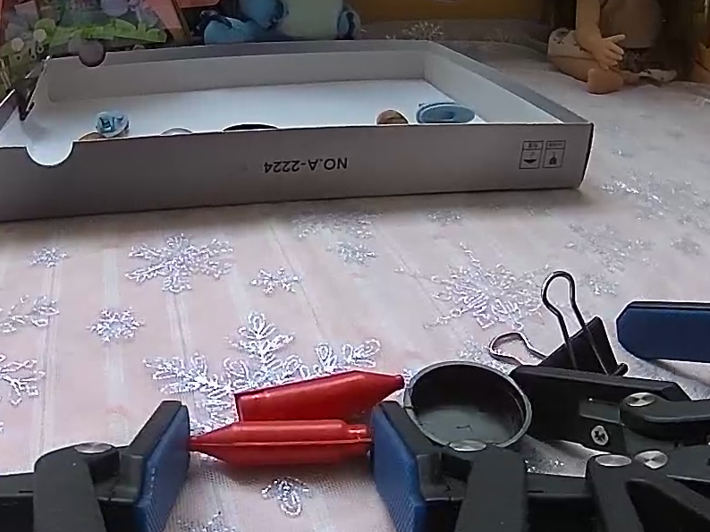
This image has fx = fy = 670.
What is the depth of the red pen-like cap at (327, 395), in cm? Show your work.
True span ≈ 4.0 cm
Edges: (236, 395), (388, 395)
Span in pixels = 388 − 236 = 152 px
Distance = focal length × true span / span in pixels = 670 × 4.0 / 152 = 17.6 cm
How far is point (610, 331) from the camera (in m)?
0.22
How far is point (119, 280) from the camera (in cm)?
24.0
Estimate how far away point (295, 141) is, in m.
0.29
